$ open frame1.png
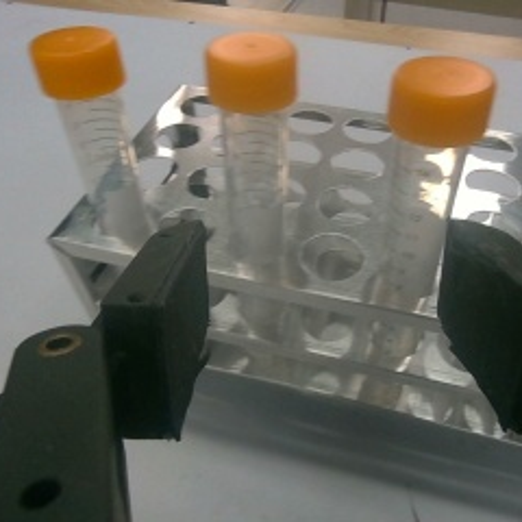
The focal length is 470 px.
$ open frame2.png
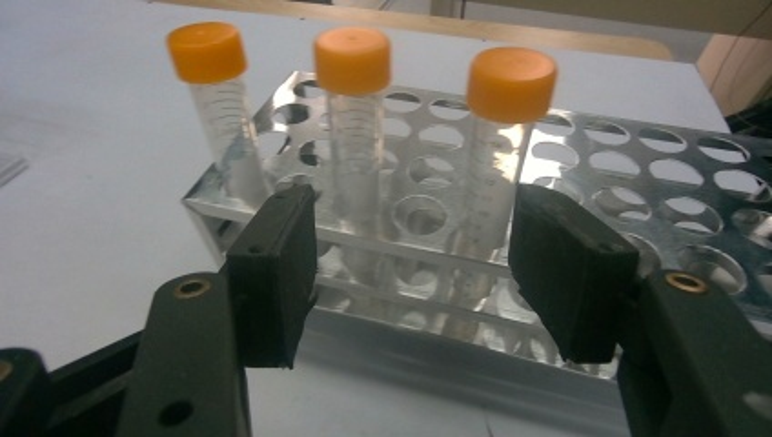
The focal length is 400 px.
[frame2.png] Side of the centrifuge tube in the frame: left.
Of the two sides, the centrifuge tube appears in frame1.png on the left.
